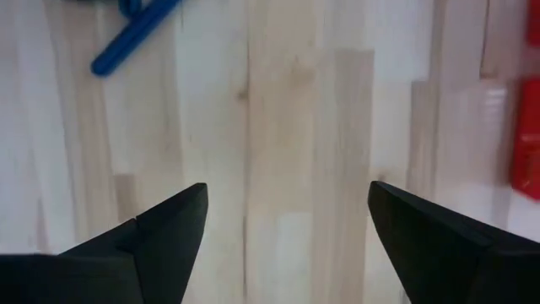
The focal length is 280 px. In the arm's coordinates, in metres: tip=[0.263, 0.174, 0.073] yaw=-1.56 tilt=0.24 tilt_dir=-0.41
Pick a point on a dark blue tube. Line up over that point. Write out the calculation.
Dark blue tube: pixel (148, 18)
Going straight down, the gripper lands at: (272, 161)
Error right in the picture ≈ -0.073 m
Error up in the picture ≈ 0.088 m
Picture right, in the arm's axes = (cos(yaw), sin(yaw)) = (cos(-1.56), sin(-1.56)) = (0.011, -1.000)
Picture up, in the arm's axes = (-sin(yaw), cos(yaw)) = (1.000, 0.011)
Move = error right · picture right + error up · picture up = -0.073 · (0.011, -1.000) + 0.088 · (1.000, 0.011) = (0.087, 0.074) m
Goal = tip + move = (0.263, 0.174) + (0.087, 0.074) = (0.350, 0.248) m
Length of the move = √(0.087² + 0.074²) = 0.114 m
Lined up before moving (within 0.02 m)? 0.114 ≥ 0.02, so no
